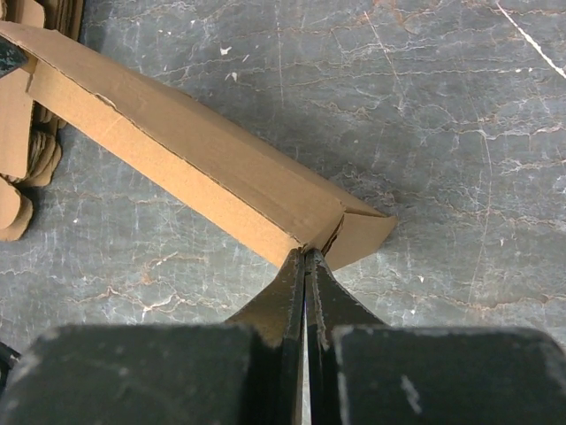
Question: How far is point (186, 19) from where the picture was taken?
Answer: Approx. 348 mm.

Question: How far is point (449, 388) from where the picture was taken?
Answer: Approx. 29 mm.

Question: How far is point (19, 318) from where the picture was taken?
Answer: Approx. 431 mm.

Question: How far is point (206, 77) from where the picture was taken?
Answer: Approx. 338 mm.

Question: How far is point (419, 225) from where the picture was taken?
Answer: Approx. 261 mm.

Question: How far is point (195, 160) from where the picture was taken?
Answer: Approx. 177 mm.

